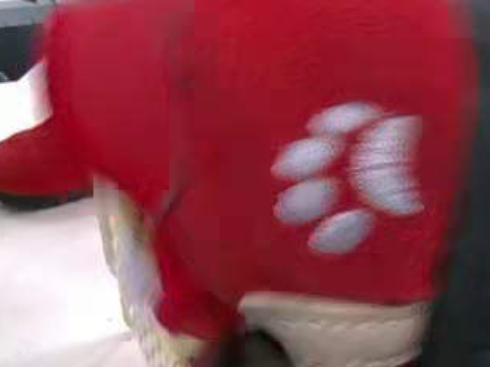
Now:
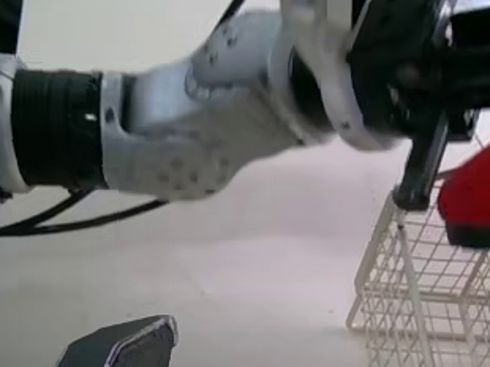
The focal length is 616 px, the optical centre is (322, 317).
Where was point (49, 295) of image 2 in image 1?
out of view
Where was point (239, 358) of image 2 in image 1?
out of view
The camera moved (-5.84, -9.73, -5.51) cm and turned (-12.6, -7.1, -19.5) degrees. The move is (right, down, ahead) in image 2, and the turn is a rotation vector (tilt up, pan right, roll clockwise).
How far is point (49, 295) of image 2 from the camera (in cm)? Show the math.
Same point in image 1: out of view, so can't triangulate
Depth by eye ~ 35.1 cm
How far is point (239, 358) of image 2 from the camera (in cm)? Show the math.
Same point in image 1: out of view, so can't triangulate
Depth by eye ~ 35.0 cm
